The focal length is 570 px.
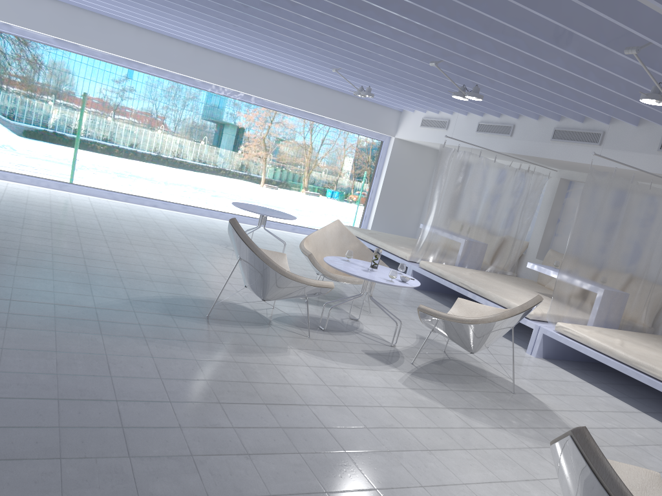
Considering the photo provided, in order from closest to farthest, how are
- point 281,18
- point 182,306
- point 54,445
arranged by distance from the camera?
point 54,445, point 182,306, point 281,18

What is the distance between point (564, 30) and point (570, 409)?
2.70 m

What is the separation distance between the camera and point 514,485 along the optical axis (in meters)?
2.83

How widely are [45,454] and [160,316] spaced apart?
185 cm

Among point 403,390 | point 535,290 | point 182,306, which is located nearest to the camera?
point 403,390

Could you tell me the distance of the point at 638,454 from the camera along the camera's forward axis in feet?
12.0

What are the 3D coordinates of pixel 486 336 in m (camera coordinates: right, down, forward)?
(1.11, 0.63, 4.11)

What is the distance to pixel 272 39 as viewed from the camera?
6585 mm

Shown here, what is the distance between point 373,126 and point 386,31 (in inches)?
195

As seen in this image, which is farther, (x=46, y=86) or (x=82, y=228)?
(x=46, y=86)

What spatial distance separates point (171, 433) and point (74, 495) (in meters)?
0.58

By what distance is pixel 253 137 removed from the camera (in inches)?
425

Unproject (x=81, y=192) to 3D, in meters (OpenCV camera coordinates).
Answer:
(-3.56, -0.80, 8.20)

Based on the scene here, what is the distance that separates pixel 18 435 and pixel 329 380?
1.82 meters

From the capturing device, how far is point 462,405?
372cm

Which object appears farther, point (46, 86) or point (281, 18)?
point (46, 86)

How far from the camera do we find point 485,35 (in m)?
4.12

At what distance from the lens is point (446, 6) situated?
3894 millimetres

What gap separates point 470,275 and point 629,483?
15.8ft

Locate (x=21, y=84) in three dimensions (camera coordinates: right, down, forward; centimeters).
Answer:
(-484, -256, 896)

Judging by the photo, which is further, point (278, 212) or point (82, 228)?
point (278, 212)

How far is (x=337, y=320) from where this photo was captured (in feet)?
16.4

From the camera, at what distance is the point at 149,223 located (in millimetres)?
7254
